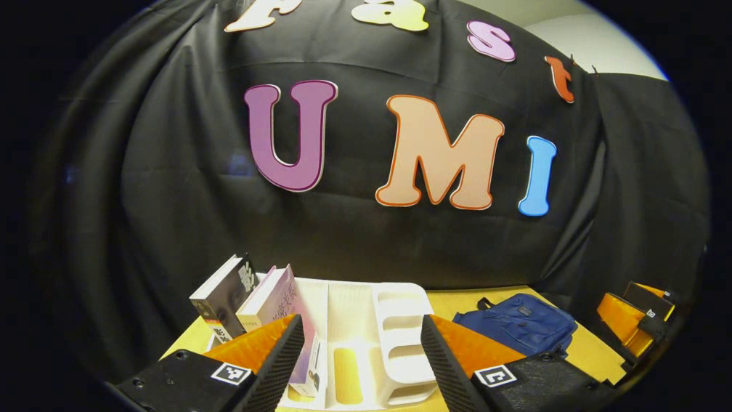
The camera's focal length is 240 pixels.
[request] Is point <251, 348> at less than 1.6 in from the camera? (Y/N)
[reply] N.
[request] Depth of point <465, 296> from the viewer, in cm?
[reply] 68.0
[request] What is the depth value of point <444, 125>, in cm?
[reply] 52.5
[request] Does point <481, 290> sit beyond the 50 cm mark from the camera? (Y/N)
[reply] Y.
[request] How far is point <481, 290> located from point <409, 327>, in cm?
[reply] 54.7
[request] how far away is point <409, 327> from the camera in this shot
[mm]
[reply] 330
